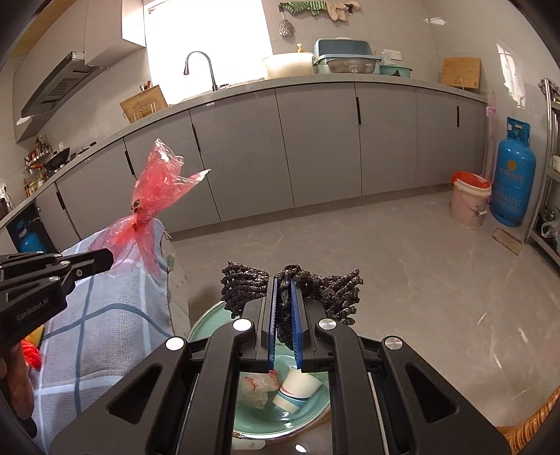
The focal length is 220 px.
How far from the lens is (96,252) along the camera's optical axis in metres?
0.119

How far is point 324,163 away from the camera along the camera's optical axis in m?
1.082

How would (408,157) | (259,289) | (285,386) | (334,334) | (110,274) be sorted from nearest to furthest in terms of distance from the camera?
(334,334) < (259,289) < (110,274) < (285,386) < (408,157)

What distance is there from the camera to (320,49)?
39.41 inches

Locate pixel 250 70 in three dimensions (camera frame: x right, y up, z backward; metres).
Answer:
(-0.211, 1.134, -1.218)

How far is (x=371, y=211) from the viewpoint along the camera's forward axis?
3.893 feet

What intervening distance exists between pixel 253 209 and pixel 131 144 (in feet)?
2.617

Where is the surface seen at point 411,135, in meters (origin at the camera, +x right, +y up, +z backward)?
(0.760, 0.552, -1.004)

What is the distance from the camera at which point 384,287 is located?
2.435ft

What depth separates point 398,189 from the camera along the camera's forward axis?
1.195m

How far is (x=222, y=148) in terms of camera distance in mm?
992

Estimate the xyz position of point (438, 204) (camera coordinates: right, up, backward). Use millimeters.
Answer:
(1024, 165, -1120)

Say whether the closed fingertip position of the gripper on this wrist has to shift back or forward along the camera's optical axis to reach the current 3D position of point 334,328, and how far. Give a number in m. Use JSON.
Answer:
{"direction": "back", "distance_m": 0.055}

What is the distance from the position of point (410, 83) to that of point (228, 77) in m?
1.189

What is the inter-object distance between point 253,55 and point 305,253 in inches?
54.76

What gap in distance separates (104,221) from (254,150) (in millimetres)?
1123

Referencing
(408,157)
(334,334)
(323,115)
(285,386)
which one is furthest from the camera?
(408,157)

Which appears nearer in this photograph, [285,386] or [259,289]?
[259,289]

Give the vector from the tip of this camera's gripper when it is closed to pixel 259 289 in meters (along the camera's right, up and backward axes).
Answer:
(-0.014, -0.001, -0.004)

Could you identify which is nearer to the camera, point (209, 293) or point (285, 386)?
point (285, 386)

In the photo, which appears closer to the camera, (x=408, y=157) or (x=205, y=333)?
(x=205, y=333)

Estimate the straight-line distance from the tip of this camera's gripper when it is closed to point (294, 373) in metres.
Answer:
0.324

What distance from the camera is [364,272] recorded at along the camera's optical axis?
83.1cm

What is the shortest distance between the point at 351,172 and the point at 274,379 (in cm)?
106.2

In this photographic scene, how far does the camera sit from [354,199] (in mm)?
1216

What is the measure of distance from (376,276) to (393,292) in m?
0.103

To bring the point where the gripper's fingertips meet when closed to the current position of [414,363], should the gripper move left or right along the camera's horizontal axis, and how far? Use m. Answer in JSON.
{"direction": "right", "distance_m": 0.043}
